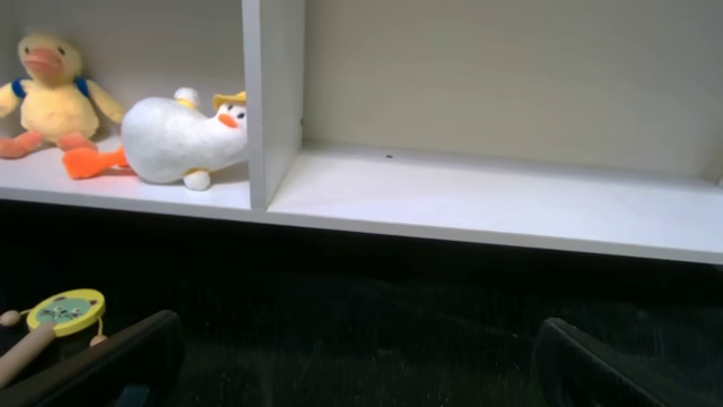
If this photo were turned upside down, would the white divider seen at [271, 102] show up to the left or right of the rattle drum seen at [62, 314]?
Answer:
Left.
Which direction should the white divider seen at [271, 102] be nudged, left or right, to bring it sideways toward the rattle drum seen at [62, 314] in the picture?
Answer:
Left.
